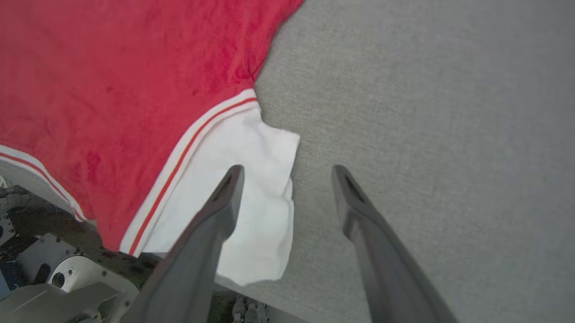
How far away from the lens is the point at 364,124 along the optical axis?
0.591 ft

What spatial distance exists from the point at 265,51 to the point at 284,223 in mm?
139

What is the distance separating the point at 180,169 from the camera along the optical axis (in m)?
0.174

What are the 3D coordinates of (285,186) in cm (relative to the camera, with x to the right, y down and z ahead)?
(-0.1, 1.9, 16.8)

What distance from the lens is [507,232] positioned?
0.172m

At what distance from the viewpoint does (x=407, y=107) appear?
18.3 centimetres

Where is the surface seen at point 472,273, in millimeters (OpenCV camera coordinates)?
(141, 86, 168)

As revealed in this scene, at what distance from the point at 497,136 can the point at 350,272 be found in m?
0.163

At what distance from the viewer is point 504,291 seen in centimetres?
16.7

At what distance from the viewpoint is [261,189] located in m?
0.167

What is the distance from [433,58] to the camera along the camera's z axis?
0.626ft

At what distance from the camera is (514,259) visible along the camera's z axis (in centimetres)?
16.9

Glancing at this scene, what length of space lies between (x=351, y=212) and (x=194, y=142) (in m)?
0.136

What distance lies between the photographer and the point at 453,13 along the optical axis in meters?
0.201

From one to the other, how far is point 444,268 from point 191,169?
0.209m

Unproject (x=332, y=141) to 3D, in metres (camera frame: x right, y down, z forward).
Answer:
(0.036, -0.016, 0.179)

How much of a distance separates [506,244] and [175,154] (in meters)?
0.269
